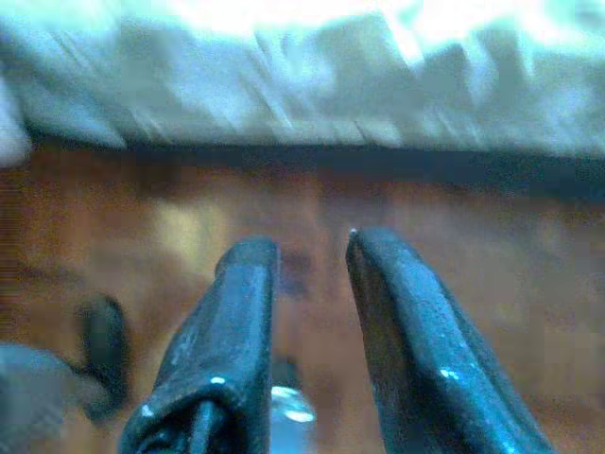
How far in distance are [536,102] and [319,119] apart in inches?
8.95

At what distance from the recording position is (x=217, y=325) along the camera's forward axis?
0.061m

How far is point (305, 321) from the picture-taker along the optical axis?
65.2 cm

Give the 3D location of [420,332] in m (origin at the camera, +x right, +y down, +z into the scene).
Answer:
(0.019, 0.017, 0.060)

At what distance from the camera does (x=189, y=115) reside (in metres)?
0.460

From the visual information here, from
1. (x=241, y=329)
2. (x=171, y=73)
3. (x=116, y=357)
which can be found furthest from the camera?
(x=116, y=357)

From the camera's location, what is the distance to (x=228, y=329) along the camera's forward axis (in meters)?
0.060

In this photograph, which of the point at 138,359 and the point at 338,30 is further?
the point at 138,359

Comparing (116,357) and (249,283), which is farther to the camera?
(116,357)

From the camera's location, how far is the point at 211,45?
1.080ft

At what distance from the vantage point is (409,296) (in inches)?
2.55

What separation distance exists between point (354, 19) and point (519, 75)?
0.167m

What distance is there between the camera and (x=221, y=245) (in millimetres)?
656

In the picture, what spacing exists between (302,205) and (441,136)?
270 millimetres

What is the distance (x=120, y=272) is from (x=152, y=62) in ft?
1.352

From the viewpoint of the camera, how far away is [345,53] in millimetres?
327

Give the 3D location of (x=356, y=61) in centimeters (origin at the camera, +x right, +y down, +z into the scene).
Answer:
(5.1, -14.4, 33.7)

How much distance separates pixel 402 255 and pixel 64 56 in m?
0.399

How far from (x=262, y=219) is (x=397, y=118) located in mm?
309

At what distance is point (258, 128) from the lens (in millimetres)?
483

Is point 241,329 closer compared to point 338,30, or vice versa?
point 241,329

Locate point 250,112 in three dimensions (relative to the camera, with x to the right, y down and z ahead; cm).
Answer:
(-5.7, -12.9, 44.1)

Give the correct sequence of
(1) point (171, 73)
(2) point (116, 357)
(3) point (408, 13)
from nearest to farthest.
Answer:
(3) point (408, 13), (1) point (171, 73), (2) point (116, 357)
